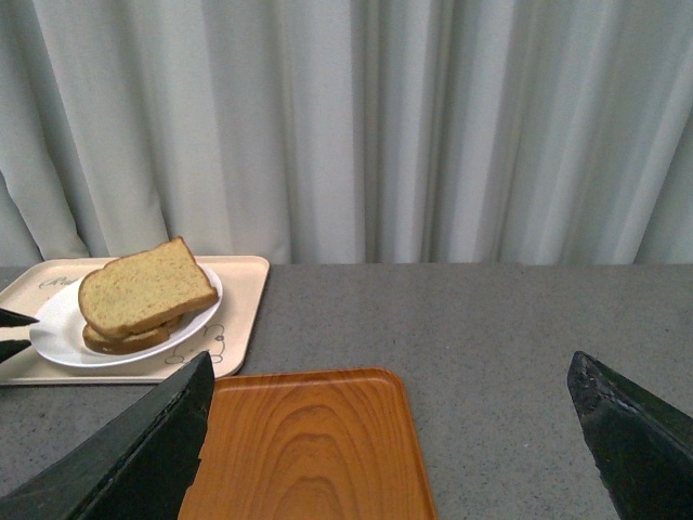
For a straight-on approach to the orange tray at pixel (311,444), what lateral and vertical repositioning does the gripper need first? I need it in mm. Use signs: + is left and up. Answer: [42, -275]
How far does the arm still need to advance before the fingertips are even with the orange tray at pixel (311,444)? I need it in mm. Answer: 187
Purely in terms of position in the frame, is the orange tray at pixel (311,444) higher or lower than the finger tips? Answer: lower
